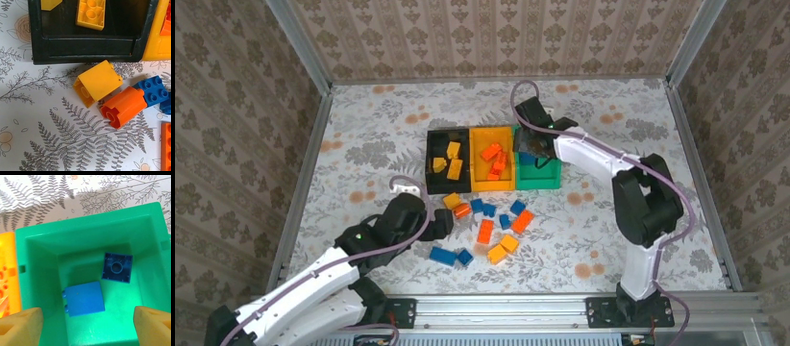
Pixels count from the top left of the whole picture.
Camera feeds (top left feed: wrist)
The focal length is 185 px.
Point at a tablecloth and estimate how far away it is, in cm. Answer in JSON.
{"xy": [3, 109], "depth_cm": 18.9}
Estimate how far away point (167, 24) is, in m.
0.242
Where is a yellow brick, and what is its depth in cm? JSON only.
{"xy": [97, 82], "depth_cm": 18.7}
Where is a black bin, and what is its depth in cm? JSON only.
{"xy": [87, 49], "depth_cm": 18.9}
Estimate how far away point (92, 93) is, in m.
0.183
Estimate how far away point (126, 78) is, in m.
0.234
